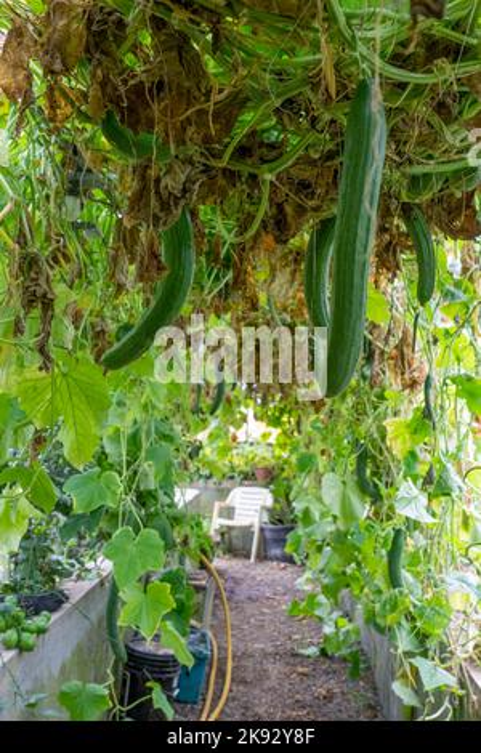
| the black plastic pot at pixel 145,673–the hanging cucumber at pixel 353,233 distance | 7 feet |
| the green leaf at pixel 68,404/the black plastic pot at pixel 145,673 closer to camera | the green leaf |
